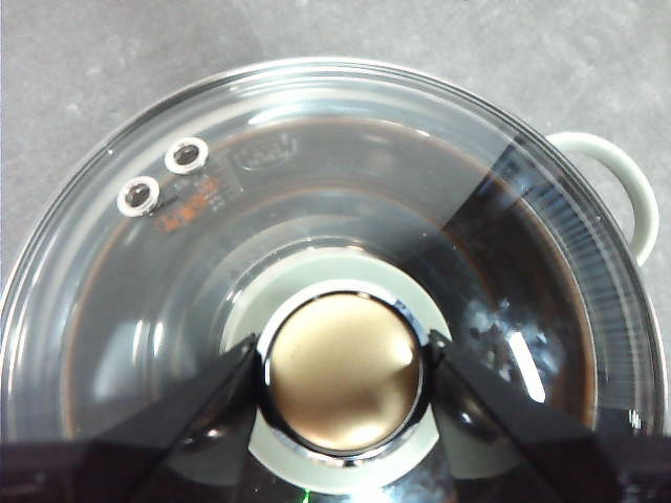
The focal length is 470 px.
Of the spot at pixel (x=643, y=95) and the spot at pixel (x=522, y=124), the more remote from the camera is the spot at pixel (x=643, y=95).
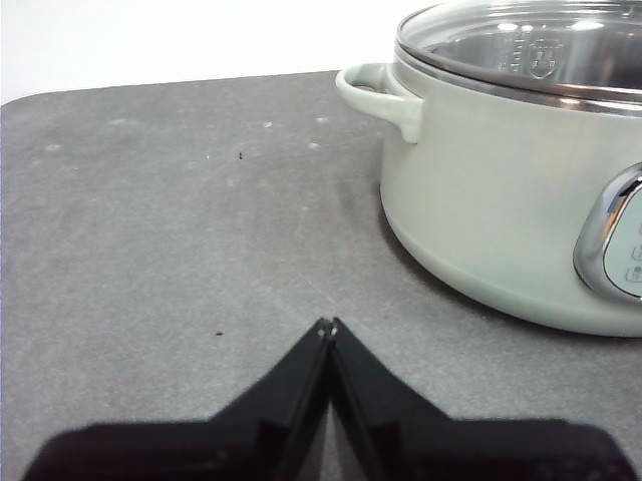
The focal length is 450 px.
Of the spot at pixel (x=600, y=321) and the spot at pixel (x=181, y=339), the more remote from the camera is the spot at pixel (x=181, y=339).
